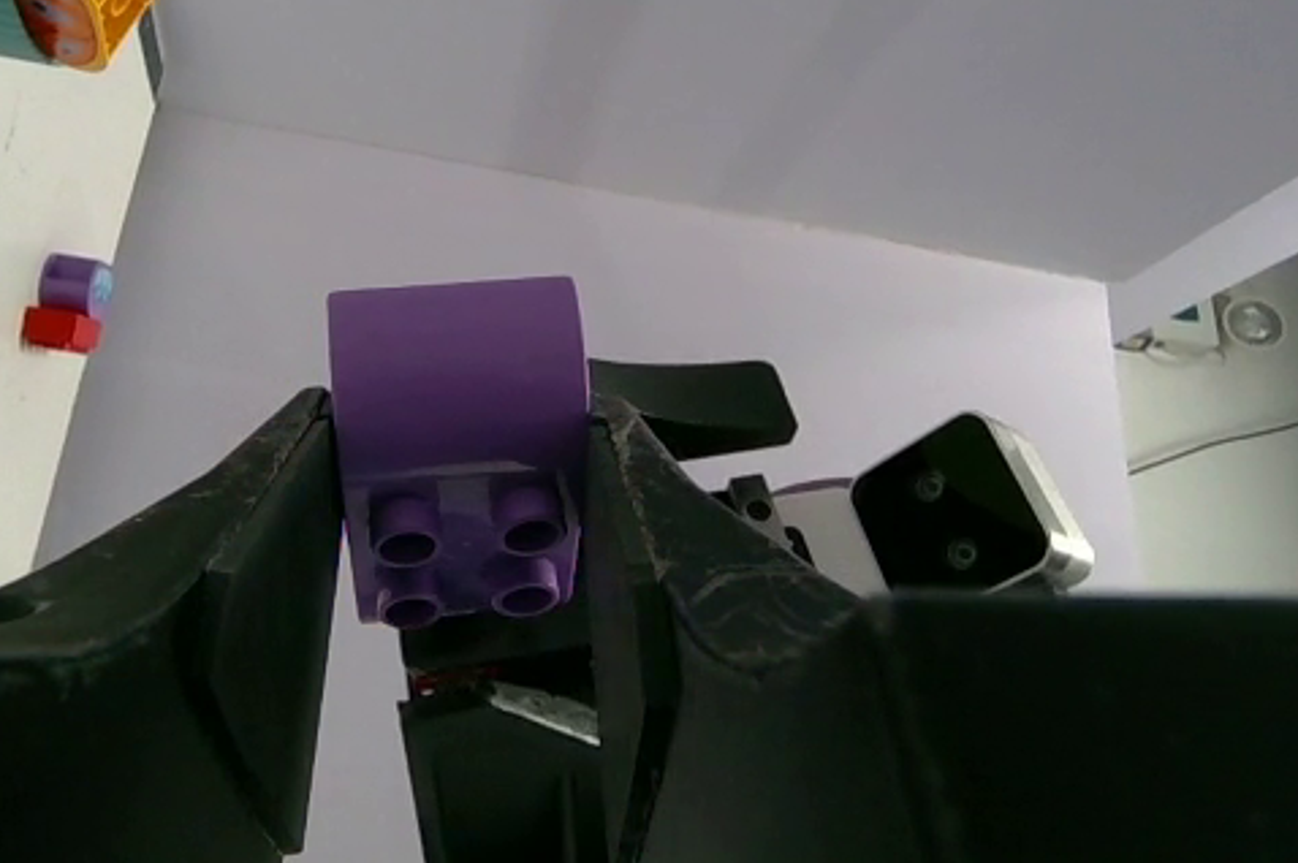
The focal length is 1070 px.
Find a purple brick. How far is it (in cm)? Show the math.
Pixel: (74, 280)
Endpoints: (41, 275), (109, 292)
Size in the image = √((109 − 41)² + (292 − 275)²) = 70 px
Actual size ≈ 4.3 cm
Depth = focal length × actual size / size in the image = 1070 × 4.3 / 70 = 65.7 cm
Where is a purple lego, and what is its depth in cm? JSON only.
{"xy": [460, 381], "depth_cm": 13.3}
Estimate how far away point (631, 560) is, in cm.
8.8
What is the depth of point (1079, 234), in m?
0.999
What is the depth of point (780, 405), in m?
0.260
